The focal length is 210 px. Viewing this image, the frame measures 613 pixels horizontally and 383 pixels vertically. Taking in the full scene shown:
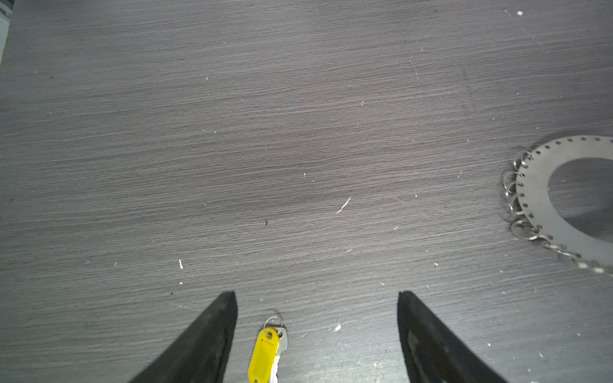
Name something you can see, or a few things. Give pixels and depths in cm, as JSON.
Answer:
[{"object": "counter", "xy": [298, 149], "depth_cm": 25.7}, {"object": "keys", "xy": [265, 351], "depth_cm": 20.8}]

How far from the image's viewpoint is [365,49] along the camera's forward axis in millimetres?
288

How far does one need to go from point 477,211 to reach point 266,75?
0.30 meters

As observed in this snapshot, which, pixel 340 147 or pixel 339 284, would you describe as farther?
pixel 340 147

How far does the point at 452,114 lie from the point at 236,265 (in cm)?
30.5

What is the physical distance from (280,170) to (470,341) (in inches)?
10.11

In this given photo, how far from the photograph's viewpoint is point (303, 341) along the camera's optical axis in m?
0.21

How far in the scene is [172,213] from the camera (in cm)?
24.1

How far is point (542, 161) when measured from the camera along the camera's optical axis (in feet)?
0.83

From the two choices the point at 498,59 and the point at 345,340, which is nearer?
the point at 345,340

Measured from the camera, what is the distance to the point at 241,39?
29.2 centimetres

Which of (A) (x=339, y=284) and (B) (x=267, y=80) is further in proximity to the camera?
(B) (x=267, y=80)

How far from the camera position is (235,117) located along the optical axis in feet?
0.87

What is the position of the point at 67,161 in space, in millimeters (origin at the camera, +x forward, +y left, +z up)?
(255, 295, 25)

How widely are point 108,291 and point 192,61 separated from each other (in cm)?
27.1

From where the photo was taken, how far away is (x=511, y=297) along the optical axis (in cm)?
22.2

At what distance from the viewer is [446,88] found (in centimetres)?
27.4

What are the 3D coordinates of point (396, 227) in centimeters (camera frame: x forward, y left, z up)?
(23.7, -9.1, -4.5)
